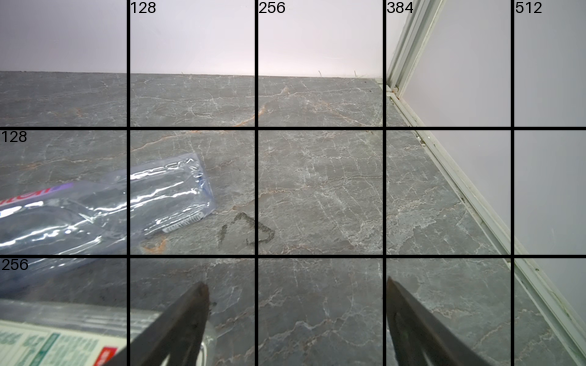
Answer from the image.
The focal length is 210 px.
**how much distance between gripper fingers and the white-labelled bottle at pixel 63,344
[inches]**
3.8 inches

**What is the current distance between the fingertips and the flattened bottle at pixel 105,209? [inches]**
5.6 inches

